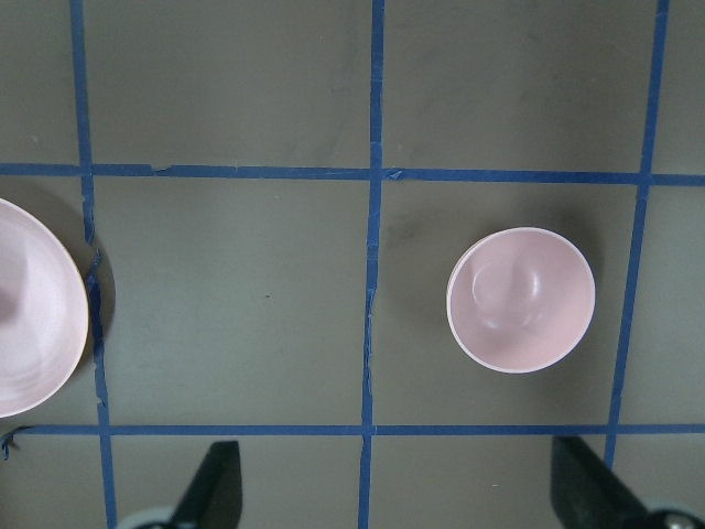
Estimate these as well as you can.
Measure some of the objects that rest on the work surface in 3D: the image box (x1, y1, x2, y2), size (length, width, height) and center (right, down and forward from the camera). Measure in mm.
1. pink bowl: [446, 227, 595, 373]; [117, 106, 49]; [137, 29, 430] mm

